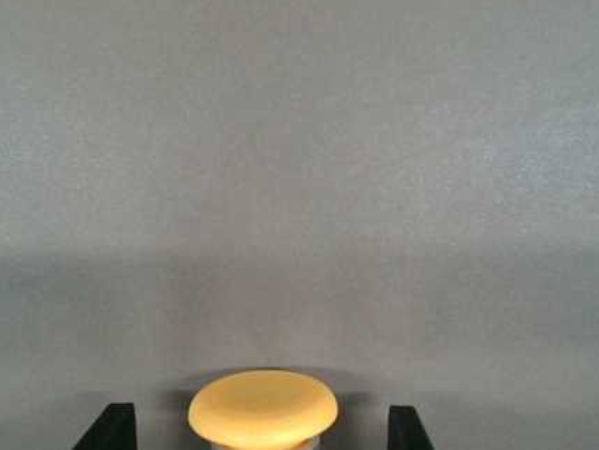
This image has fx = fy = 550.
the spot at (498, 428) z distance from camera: 16.5 cm
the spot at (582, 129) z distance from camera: 16.4 cm
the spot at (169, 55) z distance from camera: 16.2 cm
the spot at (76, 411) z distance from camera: 16.2 cm
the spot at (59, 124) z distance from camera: 16.1 cm
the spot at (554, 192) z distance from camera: 16.4 cm
